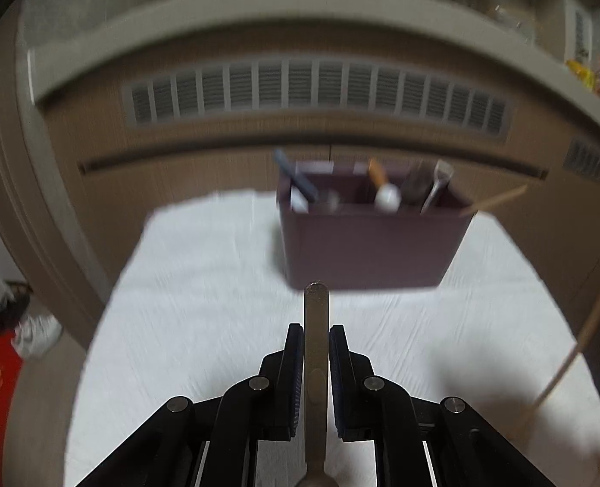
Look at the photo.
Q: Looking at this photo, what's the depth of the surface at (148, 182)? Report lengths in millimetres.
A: about 373 millimetres
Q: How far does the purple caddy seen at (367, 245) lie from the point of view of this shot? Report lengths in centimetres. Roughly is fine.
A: about 23 centimetres
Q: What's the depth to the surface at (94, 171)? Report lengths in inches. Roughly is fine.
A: about 14 inches
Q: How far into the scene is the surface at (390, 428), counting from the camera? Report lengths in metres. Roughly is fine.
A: about 0.05 metres
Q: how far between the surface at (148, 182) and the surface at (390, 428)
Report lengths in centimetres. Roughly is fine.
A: about 44 centimetres
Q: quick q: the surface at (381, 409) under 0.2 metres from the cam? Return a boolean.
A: true
